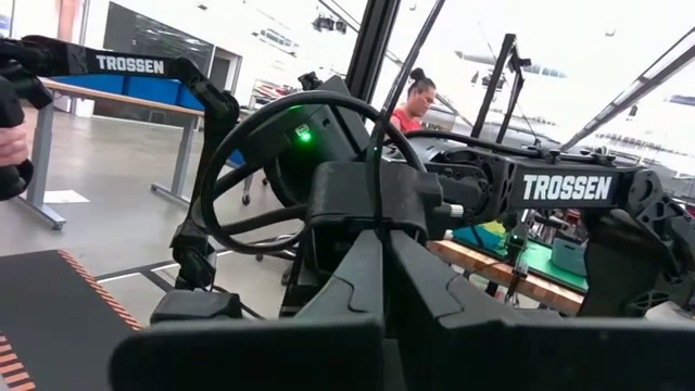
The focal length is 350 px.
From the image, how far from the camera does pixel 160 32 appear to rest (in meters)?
4.702

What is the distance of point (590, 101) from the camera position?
406.9 cm

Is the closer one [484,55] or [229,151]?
[229,151]

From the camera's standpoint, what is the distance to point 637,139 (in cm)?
413.9

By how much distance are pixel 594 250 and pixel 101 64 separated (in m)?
0.755

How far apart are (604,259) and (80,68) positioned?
2.601ft

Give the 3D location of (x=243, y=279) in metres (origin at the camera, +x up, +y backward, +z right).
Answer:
(-0.637, -2.646, -0.774)

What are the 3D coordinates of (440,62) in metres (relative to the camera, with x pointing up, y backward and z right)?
(1.774, -4.714, 1.253)

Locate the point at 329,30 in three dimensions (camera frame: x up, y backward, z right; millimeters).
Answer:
(2481, -5326, -261)

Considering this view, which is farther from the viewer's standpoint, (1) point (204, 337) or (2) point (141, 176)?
(2) point (141, 176)

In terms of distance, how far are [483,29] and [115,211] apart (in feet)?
15.510

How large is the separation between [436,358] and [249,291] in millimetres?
2630

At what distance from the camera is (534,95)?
14.587ft

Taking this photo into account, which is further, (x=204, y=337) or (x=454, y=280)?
(x=454, y=280)

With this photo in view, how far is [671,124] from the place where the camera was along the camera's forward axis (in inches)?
154.33

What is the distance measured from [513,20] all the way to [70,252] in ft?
16.648

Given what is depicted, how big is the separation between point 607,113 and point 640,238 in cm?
466.9

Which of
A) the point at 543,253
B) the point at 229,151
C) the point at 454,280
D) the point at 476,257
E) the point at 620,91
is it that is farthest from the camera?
the point at 620,91

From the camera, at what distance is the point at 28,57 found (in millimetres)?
553

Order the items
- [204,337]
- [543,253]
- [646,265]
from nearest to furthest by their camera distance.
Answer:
[204,337] → [646,265] → [543,253]

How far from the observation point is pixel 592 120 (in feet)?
13.542

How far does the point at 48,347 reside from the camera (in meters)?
1.559

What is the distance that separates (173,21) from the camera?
4.736 meters
